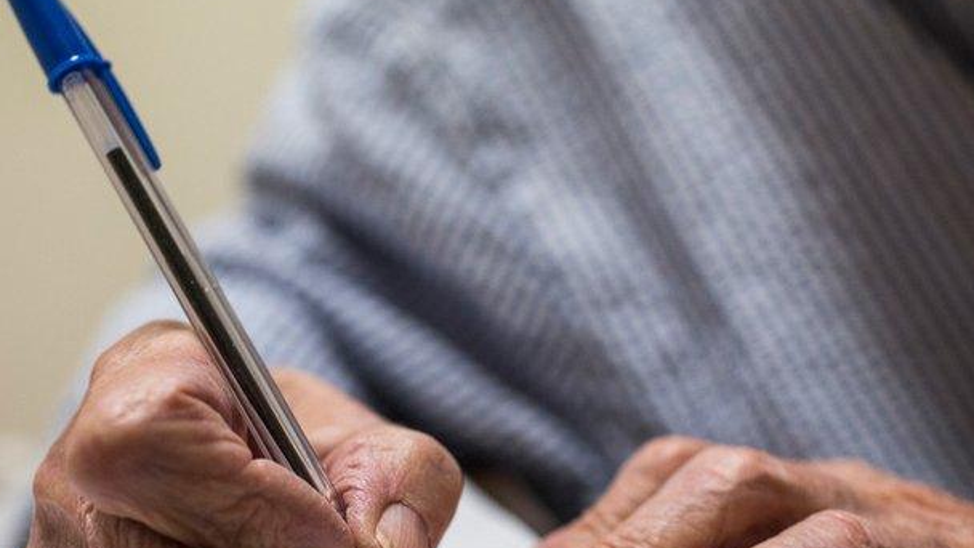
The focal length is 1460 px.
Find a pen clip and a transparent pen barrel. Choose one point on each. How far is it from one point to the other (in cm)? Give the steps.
Pen clip: at (116, 96), depth ≈ 29.1 cm
Transparent pen barrel: at (193, 279), depth ≈ 28.2 cm
Gap in the image plane ≈ 4.1 cm
Depth gap = 29.1 - 28.2 = 0.9 cm
Straight-line distance = √(gap in the image plane² + depth gap²) = √(4.1² + 0.9²) = 4.2 cm
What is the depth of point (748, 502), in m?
0.319
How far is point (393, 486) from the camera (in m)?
0.295
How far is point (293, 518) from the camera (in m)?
0.269
